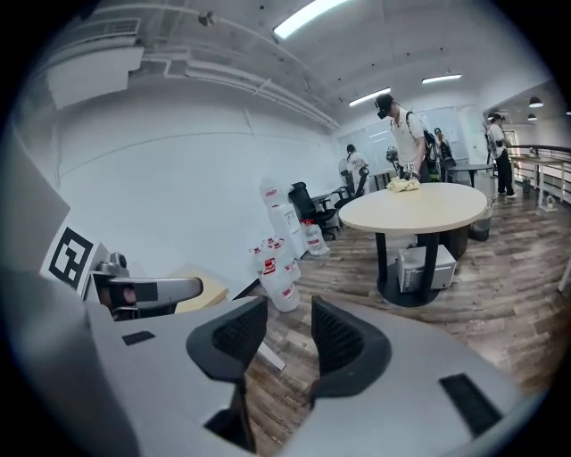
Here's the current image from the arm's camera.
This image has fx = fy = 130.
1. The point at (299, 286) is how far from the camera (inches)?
62.8 inches
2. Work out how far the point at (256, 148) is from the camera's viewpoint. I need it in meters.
2.114 meters
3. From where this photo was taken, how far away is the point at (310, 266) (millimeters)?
1917 millimeters
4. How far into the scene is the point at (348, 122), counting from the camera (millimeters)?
4088 millimeters
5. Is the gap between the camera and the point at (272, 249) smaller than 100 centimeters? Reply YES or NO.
NO
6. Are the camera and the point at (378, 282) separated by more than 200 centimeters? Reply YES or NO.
NO
